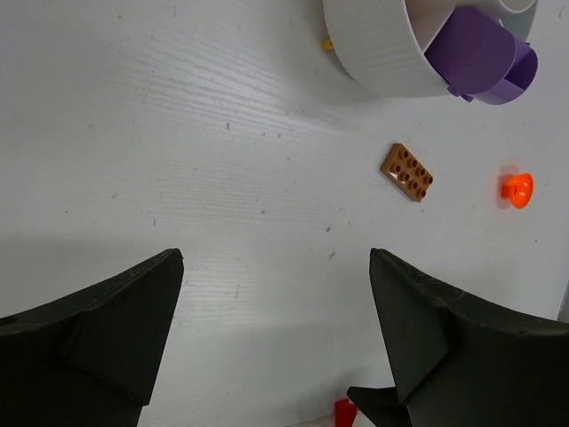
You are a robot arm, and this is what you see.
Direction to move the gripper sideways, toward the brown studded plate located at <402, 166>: right.
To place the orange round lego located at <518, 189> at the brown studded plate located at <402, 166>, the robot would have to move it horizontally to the left in the image.
